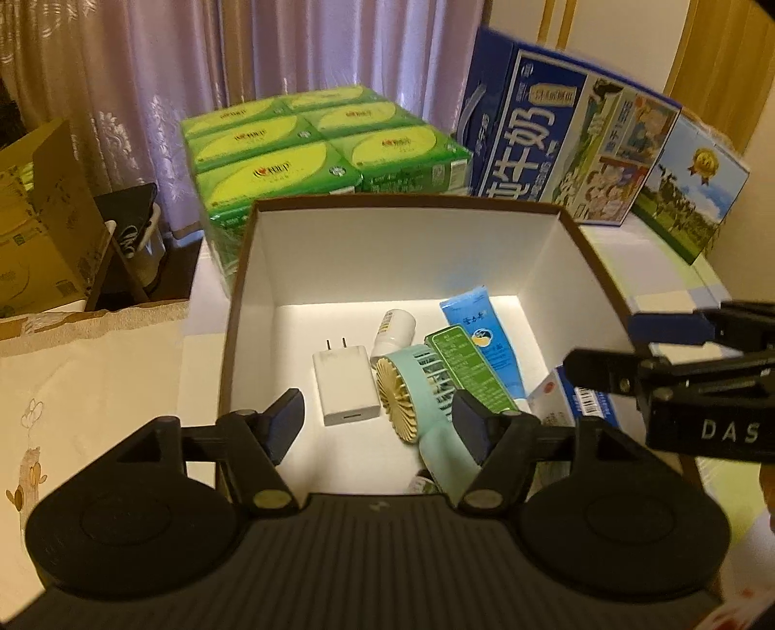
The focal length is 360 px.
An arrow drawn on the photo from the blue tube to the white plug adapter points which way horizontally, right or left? left
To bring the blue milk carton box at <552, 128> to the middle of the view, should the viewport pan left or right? right
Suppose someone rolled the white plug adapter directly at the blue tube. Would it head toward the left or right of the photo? right
